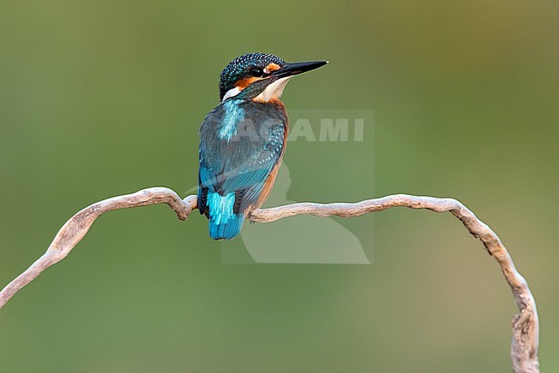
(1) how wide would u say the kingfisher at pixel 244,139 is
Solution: 5.8 centimetres.
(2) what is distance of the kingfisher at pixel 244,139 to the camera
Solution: 81.2 centimetres.
